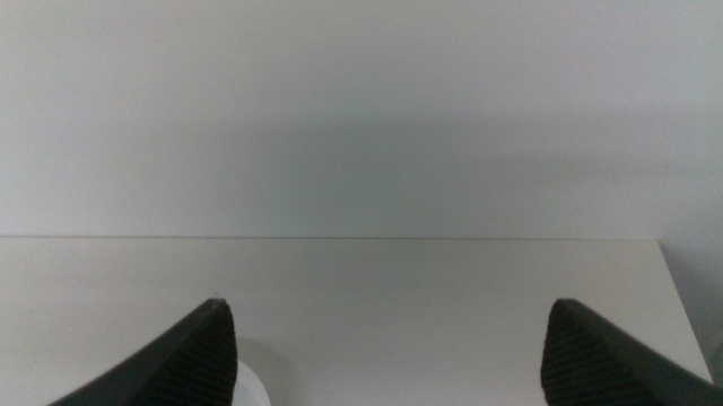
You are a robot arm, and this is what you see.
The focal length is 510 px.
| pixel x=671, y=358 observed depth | 0.481 meters |
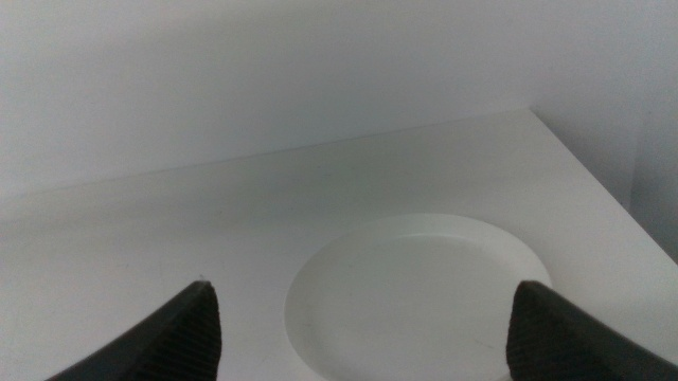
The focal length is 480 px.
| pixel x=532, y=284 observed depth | 0.114 meters |
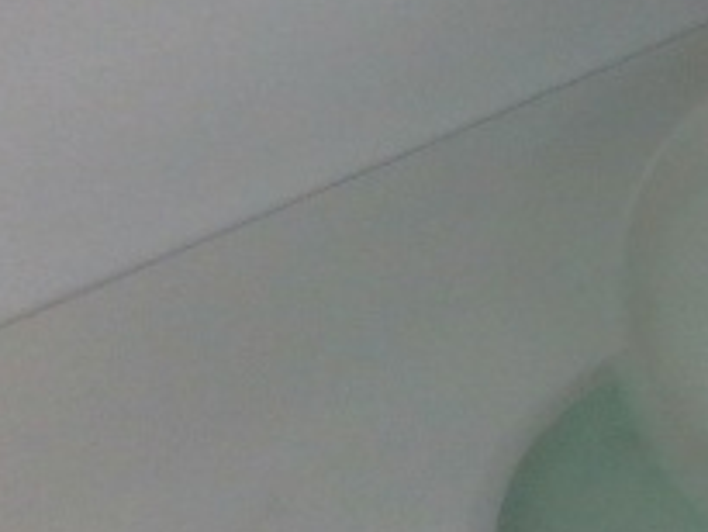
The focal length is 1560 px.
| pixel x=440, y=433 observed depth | 0.620 meters |
